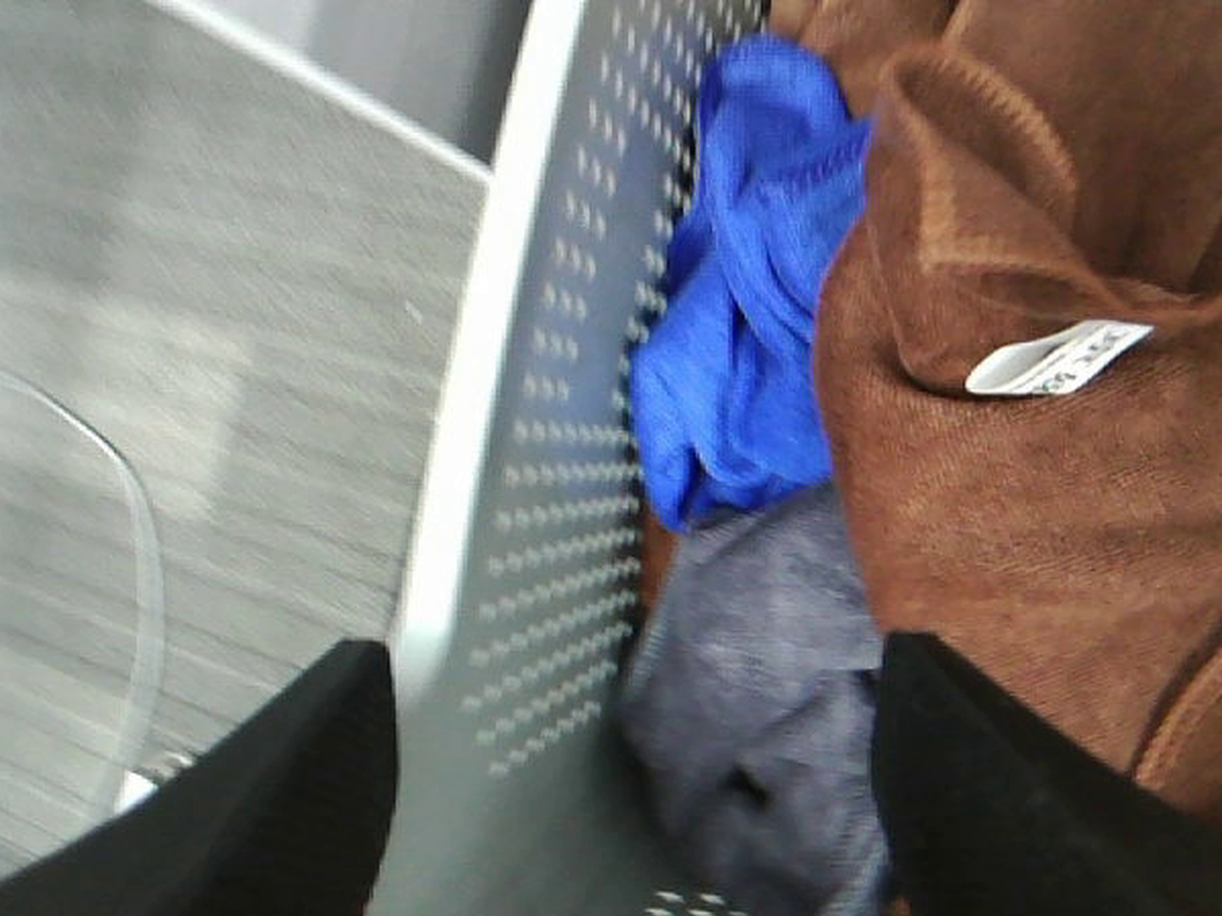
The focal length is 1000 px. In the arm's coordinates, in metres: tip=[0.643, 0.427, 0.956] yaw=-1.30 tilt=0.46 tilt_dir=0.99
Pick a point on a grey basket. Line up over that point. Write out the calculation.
Grey basket: pixel (527, 866)
Where the gripper would land: (789, 561)
Gap right in the image ≈ -0.062 m
Gap up in the image ≈ -0.079 m
Image right, in the arm's axes = (cos(yaw), sin(yaw)) = (cos(-1.30), sin(-1.30)) = (0.267, -0.964)
Image up, in the arm's axes = (-sin(yaw), cos(yaw)) = (0.964, 0.267)
Move = gap right × image right + gap up × image up = -0.062 × (0.267, -0.964) + (-0.079) × (0.964, 0.267) = (-0.093, 0.039) m
Goal = tip + move = (0.643, 0.427) + (-0.093, 0.039) = (0.550, 0.466) m
Length of the move = √((-0.093)² + 0.039²) = 0.101 m
Already lined up (within 0.02 m)? 0.101 ≥ 0.02, so no
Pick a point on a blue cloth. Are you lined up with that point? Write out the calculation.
Blue cloth: pixel (723, 396)
Where the gripper would land: (789, 561)
Gap right in the image ≈ -0.021 m
Gap up in the image ≈ 0.042 m
Image right, in the arm's axes = (cos(yaw), sin(yaw)) = (cos(-1.30), sin(-1.30)) = (0.267, -0.964)
Image up, in the arm's axes = (-sin(yaw), cos(yaw)) = (0.964, 0.267)
Move = gap right × image right + gap up × image up = -0.021 × (0.267, -0.964) + 0.042 × (0.964, 0.267) = (0.035, 0.031) m
Goal = tip + move = (0.643, 0.427) + (0.035, 0.031) = (0.678, 0.458) m
Length of the move = √(0.035² + 0.031²) = 0.047 m
Lined up (within 0.02 m)? 0.047 ≥ 0.02, so no
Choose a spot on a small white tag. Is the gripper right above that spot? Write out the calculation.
Small white tag: pixel (1053, 366)
Where the gripper would land: (789, 561)
Gap right in the image ≈ 0.056 m
Gap up in the image ≈ 0.047 m
Image right, in the arm's axes = (cos(yaw), sin(yaw)) = (cos(-1.30), sin(-1.30)) = (0.267, -0.964)
Image up, in the arm's axes = (-sin(yaw), cos(yaw)) = (0.964, 0.267)
Move = gap right × image right + gap up × image up = 0.056 × (0.267, -0.964) + 0.047 × (0.964, 0.267) = (0.060, -0.041) m
Goal = tip + move = (0.643, 0.427) + (0.060, -0.041) = (0.703, 0.386) m
Length of the move = √(0.060² + (-0.041)²) = 0.073 m
Lined up (within 0.02 m)? 0.073 ≥ 0.02, so no
